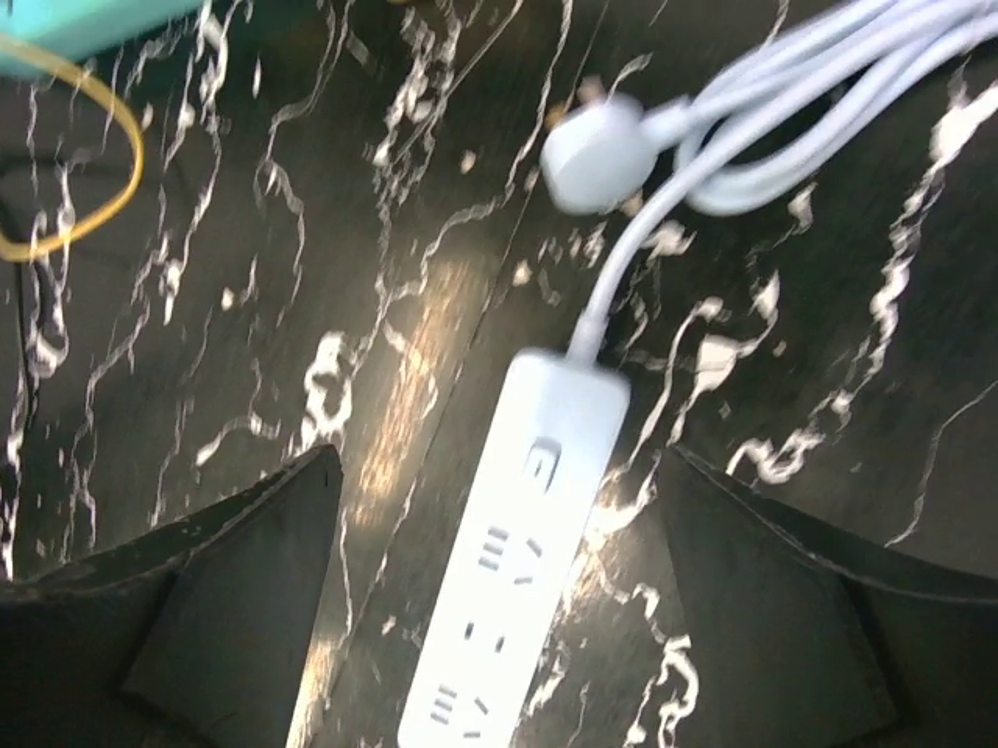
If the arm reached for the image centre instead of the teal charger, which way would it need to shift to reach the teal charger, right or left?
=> left
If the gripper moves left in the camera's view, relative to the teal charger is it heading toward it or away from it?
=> toward it
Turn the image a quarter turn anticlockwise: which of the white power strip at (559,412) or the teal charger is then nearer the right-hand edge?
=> the white power strip
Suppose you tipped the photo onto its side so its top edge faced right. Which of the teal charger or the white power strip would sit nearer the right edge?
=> the teal charger
